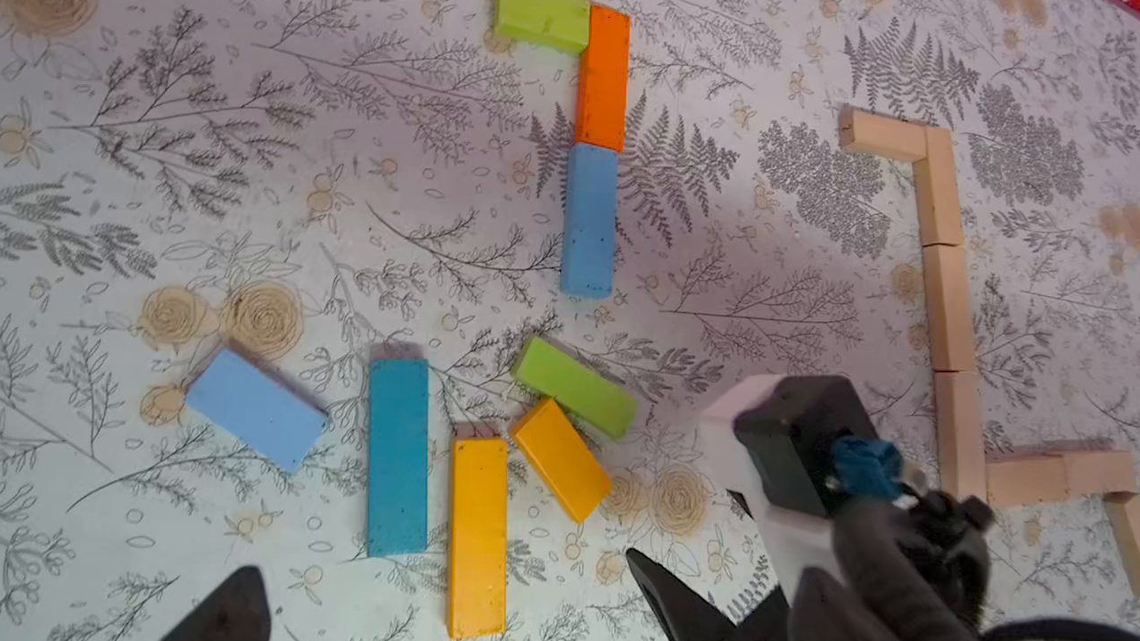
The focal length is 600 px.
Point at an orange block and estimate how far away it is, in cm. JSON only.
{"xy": [602, 99], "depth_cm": 37.5}
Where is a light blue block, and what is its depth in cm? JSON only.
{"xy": [590, 195], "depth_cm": 36.1}
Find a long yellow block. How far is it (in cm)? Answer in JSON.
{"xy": [478, 456], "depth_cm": 31.4}
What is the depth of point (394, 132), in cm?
34.1
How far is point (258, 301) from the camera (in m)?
0.303
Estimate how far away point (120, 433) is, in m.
0.275
